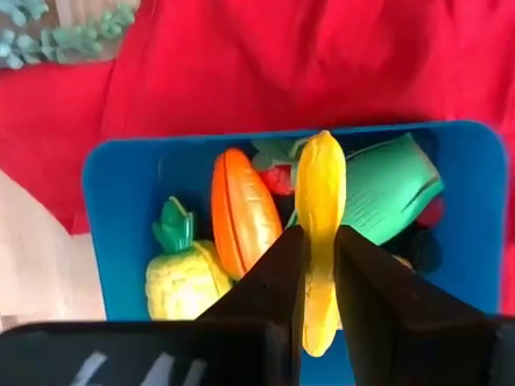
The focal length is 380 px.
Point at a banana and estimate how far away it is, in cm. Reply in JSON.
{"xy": [322, 180], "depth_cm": 10.3}
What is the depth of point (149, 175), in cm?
22.1
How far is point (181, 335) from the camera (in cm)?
3.5
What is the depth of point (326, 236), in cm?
10.4
